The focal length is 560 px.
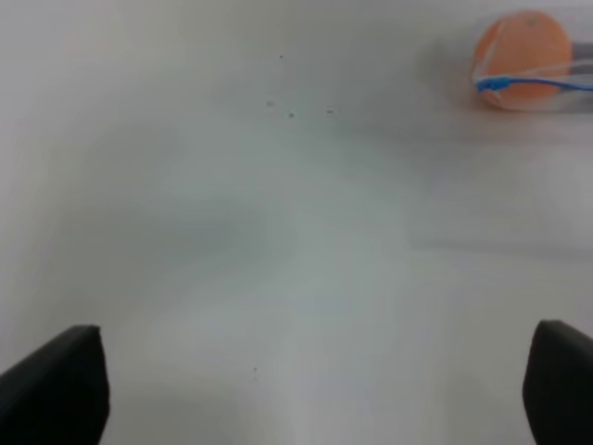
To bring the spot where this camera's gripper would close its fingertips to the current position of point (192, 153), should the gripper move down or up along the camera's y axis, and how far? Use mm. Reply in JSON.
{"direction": "up", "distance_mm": 92}

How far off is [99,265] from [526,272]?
0.327 meters

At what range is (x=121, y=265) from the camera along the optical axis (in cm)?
43.0

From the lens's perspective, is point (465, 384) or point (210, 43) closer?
point (465, 384)

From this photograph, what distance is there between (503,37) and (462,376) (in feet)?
0.952

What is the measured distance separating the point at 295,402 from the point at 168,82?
0.310 meters

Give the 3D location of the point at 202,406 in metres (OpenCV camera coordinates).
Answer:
(-0.065, 0.118, 0.369)

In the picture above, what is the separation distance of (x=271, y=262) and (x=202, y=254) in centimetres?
5.4

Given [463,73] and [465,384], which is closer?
[465,384]

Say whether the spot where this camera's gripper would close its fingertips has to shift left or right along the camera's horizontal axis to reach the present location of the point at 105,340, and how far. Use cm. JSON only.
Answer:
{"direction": "left", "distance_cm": 14.0}

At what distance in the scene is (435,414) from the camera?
369mm

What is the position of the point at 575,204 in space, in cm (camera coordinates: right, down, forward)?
(22.9, -1.8, 47.4)

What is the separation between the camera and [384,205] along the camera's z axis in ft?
1.526

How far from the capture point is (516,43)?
1.574ft

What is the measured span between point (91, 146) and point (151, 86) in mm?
79

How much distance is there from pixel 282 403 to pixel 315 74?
0.301m

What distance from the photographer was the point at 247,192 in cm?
46.6

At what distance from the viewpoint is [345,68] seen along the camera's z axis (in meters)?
0.530

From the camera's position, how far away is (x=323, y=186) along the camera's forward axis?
0.471 meters

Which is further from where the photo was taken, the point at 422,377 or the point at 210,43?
the point at 210,43

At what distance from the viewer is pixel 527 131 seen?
0.509m

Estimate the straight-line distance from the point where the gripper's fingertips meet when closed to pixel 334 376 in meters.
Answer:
0.270

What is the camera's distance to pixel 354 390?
1.240ft

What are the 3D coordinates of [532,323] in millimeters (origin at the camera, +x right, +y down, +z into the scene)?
(167, 70, 410)

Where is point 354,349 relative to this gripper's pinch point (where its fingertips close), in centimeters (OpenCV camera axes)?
(3.4, 5.6, 27.2)
